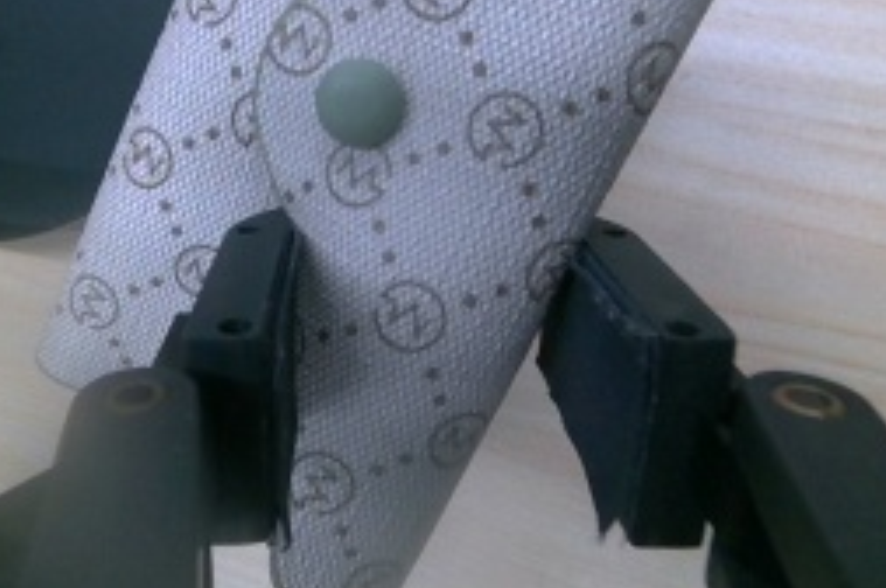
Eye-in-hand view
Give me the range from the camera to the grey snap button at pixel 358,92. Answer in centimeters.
Roughly 8.6 cm from the viewpoint.
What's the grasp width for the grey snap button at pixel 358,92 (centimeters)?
It's about 1.0 cm across.
